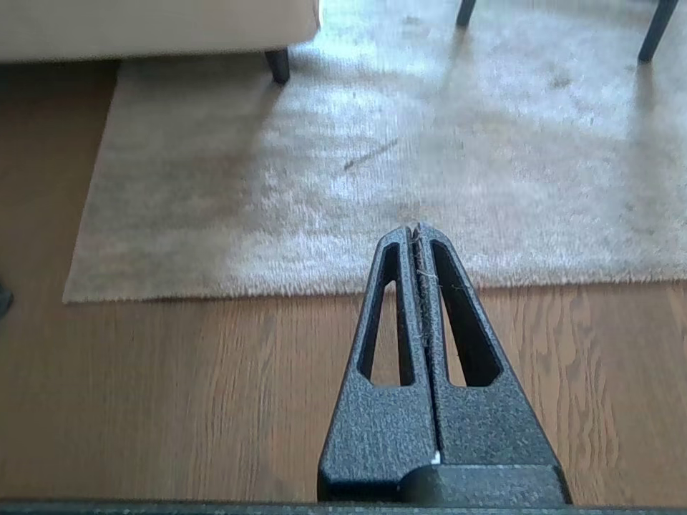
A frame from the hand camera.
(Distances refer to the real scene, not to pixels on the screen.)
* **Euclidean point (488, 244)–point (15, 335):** 78.1 cm
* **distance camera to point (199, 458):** 66.8 cm
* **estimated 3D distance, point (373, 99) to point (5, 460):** 83.3 cm
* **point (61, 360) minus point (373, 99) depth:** -14.0 cm
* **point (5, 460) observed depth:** 69.6 cm
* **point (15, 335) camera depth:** 77.5 cm
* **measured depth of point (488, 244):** 74.8 cm
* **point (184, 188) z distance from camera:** 84.7 cm
